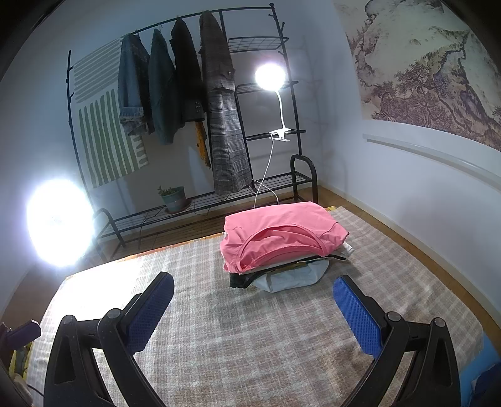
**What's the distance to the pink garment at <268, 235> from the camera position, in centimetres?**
About 42.4 centimetres from the camera.

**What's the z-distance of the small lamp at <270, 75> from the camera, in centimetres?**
I'd estimate 68.0 centimetres.

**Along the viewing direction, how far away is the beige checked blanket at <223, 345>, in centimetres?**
About 26.6 centimetres from the camera.

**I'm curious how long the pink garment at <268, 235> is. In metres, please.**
Maybe 0.258 metres.

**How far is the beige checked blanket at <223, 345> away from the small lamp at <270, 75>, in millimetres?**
approx 943 millimetres

